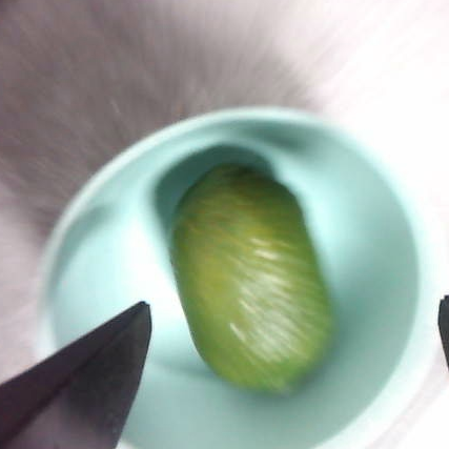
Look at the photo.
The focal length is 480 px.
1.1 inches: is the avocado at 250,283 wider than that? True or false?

True

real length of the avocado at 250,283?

Around 3.2 inches

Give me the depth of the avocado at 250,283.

Around 5.8 inches

